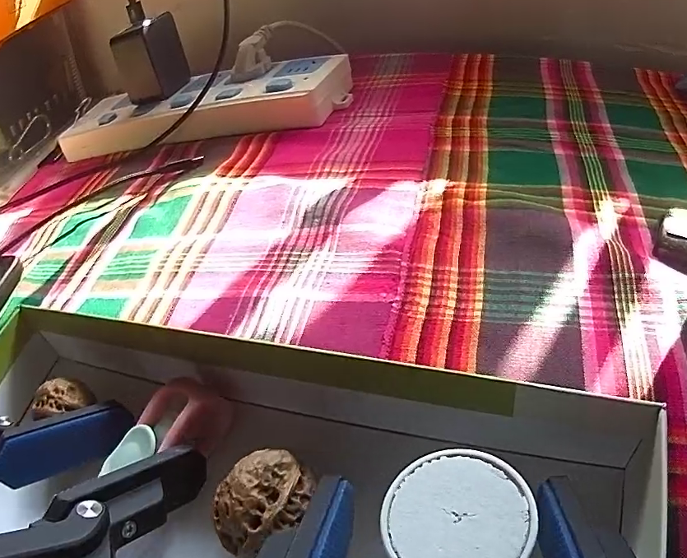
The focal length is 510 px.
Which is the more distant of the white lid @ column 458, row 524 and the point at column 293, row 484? The point at column 293, row 484 is further away.
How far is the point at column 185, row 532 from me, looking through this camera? Looks like 13.8 centimeters.
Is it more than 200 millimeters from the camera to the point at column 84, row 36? yes
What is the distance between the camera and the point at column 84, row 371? Maybe 19.7 centimeters.
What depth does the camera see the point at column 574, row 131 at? Roughly 26.7 centimeters.
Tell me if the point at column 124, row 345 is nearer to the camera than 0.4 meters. yes
